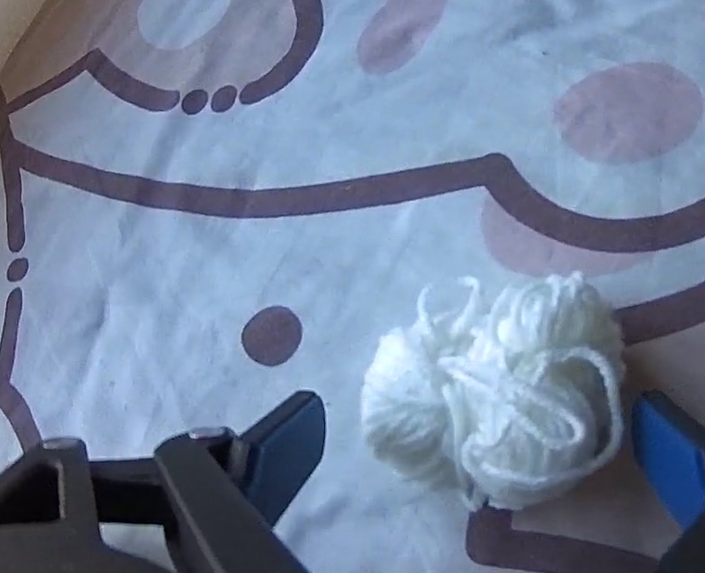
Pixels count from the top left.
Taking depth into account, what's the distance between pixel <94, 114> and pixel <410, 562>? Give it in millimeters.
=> 238 millimeters
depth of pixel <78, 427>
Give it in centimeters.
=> 23.7 centimeters
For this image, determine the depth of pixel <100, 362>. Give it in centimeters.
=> 24.3 centimeters
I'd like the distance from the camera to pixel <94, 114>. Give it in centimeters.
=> 29.4 centimeters
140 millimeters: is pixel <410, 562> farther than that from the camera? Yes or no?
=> yes
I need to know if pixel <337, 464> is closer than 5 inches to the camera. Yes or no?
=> no
